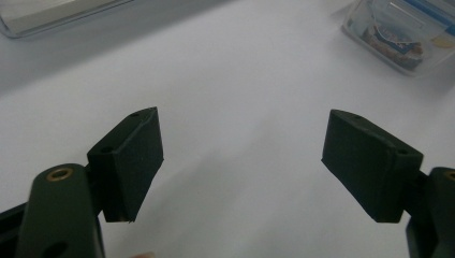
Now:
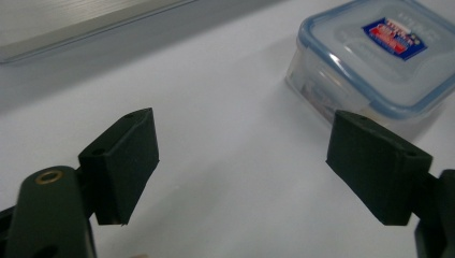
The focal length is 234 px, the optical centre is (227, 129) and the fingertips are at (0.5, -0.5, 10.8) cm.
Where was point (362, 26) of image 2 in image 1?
out of view
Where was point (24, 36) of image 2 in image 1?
[35, 9]
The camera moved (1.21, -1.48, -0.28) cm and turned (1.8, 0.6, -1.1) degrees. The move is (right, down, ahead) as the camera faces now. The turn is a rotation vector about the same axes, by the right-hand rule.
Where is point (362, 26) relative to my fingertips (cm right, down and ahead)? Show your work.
Match in image 1: out of view, so can't triangulate
Depth ≈ 16.2 cm
Right of the camera = (x − centre x) × depth ÷ focal length = (362 − 227) × 16.2 ÷ 234 = 9.3 cm
Down from the camera = (y − centre y) × depth ÷ focal length = (26 − 129) × 16.2 ÷ 234 = -7.1 cm
Offset = (right, down, depth) − fingertips = (9.3, -7.1, 16.2) − (0.5, -0.5, 10.8) = (8.8, -6.6, 5.4) cm
Is that point where the fingertips would close? no
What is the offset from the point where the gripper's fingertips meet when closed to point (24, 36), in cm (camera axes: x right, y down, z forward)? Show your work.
Match in image 1: (35, 9)
Lens distortion: small
Without the rotation = (35, 9) rotated by (-1.8, -0.6, 1.1) degrees = (36, 14)
Disparity in y = 14 − 36 = -22 px
Pixels from centre = 14 − 129 = -115 px
Depth = (focal length × move down − pixels from centre × move ahead) ÷ disparity = (234 × (-1.48) − (-115) × (-0.28)) ÷ (-22) = (-346.32 − 32.2) ÷ (-22) = -378.52 ÷ (-22) = 17.2 cm
Right of the camera ≈ -15.1 cm
Down from the camera ≈ -6.9 cm
Offset = (right, down, depth) − fingertips = (-15.1, -6.9, 17.2) − (0.5, -0.5, 10.8) = (-15.6, -6.4, 6.4) cm
Is that point where the fingertips would close? no
